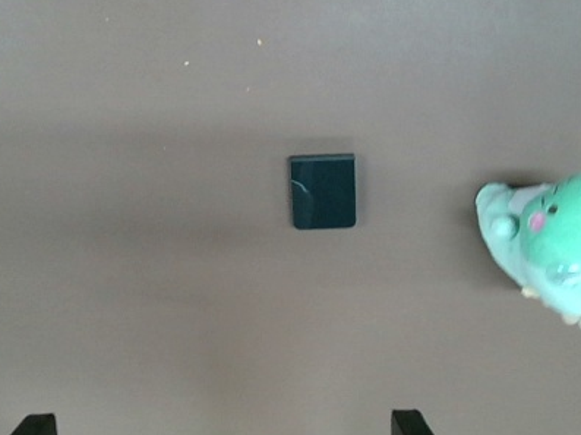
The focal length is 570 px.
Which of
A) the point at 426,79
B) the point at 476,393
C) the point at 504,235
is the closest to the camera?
the point at 504,235

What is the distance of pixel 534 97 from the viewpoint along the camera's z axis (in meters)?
0.606

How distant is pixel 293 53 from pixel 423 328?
1.169ft

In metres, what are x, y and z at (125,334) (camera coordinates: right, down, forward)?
(-0.211, 0.150, 0.713)

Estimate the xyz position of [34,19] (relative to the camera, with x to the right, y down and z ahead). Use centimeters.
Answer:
(-28.3, -21.8, 60.8)

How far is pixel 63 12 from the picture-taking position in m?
0.605

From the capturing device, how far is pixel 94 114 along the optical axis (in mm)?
635

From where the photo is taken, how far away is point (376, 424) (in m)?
0.730

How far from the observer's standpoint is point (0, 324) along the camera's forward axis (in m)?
0.720

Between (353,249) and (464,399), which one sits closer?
(353,249)

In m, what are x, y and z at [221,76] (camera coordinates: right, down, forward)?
(-0.076, -0.154, 0.617)

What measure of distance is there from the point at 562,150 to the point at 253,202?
0.341m

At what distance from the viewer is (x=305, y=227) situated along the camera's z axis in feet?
2.126

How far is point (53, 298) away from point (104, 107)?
255 millimetres

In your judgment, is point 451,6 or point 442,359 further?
point 442,359

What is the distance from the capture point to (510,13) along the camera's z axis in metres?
0.584

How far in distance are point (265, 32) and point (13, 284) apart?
0.442 m

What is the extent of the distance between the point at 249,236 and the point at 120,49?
255 mm

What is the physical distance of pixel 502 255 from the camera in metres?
0.593

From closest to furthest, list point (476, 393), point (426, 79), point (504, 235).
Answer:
1. point (504, 235)
2. point (426, 79)
3. point (476, 393)

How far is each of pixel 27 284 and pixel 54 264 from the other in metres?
0.050

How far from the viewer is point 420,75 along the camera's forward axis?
606 millimetres
